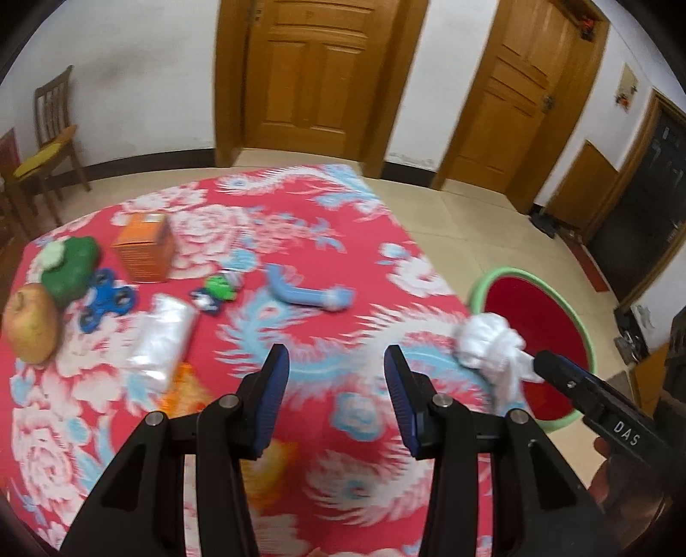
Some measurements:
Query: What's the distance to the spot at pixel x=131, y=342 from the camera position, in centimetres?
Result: About 16 centimetres from the camera.
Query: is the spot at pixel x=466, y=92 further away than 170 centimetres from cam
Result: no
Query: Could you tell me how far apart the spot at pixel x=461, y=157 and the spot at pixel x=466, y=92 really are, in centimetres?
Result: Approximately 61 centimetres.
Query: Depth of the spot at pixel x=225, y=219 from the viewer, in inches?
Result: I'd say 11 inches.
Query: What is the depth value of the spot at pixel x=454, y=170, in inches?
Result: About 66 inches.
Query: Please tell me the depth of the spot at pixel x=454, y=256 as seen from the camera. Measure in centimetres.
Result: Looks like 118 centimetres.
